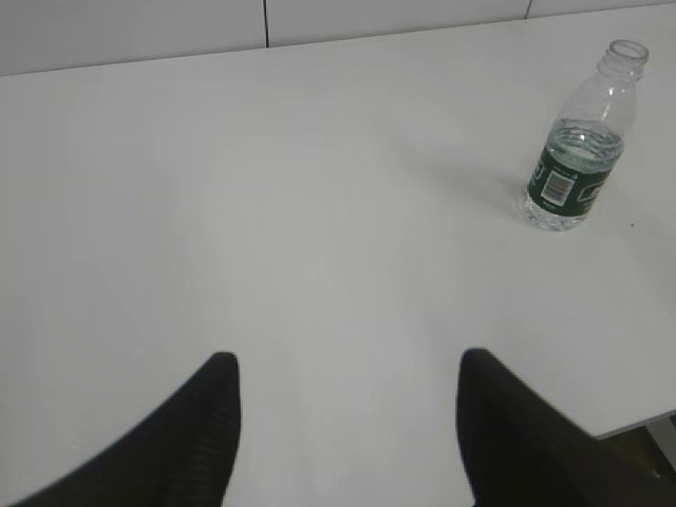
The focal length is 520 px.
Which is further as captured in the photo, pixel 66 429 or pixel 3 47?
pixel 3 47

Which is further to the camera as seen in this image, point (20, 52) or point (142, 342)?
point (20, 52)

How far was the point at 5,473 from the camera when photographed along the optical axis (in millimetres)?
338

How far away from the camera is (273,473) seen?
1.111 ft

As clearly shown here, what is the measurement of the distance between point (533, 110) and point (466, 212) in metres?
0.199

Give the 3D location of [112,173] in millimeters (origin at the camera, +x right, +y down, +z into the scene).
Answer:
(-228, -63, 529)

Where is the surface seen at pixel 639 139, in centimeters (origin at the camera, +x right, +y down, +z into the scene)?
(32.5, -10.4, 56.6)

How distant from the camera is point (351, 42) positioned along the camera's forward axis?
0.709 meters

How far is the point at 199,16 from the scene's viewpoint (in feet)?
2.093

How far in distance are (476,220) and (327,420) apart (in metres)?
0.237

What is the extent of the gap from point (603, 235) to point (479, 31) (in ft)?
1.276

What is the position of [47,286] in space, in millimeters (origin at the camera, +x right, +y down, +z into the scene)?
(-242, 42, 436)

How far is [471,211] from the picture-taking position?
0.497 meters

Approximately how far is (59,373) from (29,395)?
2.3cm

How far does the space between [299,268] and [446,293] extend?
0.414ft

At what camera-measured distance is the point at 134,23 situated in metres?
0.625

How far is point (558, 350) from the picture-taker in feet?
1.306

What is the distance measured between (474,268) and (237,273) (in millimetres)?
205

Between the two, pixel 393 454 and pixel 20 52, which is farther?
pixel 20 52

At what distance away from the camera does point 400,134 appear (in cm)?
57.7

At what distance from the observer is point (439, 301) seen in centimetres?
42.8
